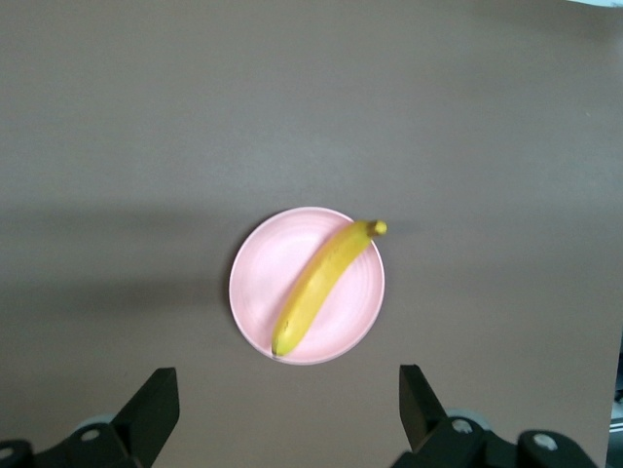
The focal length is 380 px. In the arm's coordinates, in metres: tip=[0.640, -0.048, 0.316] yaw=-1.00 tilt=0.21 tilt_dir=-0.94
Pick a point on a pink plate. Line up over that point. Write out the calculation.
Pink plate: at (277, 249)
Spot straight below the gripper: (250, 260)
Offset right in the picture: about 0.035 m
Offset up in the picture: about 0.011 m
Picture right, in the arm's axes = (cos(yaw), sin(yaw)) = (cos(-1.00), sin(-1.00)) = (0.540, -0.841)
Picture up, in the arm's axes = (-sin(yaw), cos(yaw)) = (0.841, 0.540)
Move = offset right * picture right + offset up * picture up = 0.035 * (0.540, -0.841) + 0.011 * (0.841, 0.540) = (0.028, -0.023) m
Goal = tip + move = (0.640, -0.048) + (0.028, -0.023) = (0.668, -0.071) m
Distance to move = sqrt(0.028^2 + (-0.023)^2) = 0.036 m
Lined up already (within 0.02 m)? 0.036 >= 0.02, so no
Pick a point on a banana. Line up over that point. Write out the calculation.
Banana: at (329, 262)
Spot straight below the gripper: (250, 260)
Offset right in the picture: about 0.091 m
Offset up in the picture: about -0.003 m
Picture right, in the arm's axes = (cos(yaw), sin(yaw)) = (cos(-1.00), sin(-1.00)) = (0.540, -0.841)
Picture up, in the arm's axes = (-sin(yaw), cos(yaw)) = (0.841, 0.540)
Move = offset right * picture right + offset up * picture up = 0.091 * (0.540, -0.841) + (-0.003) * (0.841, 0.540) = (0.047, -0.078) m
Goal = tip + move = (0.640, -0.048) + (0.047, -0.078) = (0.687, -0.126) m
Distance to move = sqrt(0.047^2 + (-0.078)^2) = 0.091 m
Lined up already (within 0.02 m)? 0.091 >= 0.02, so no
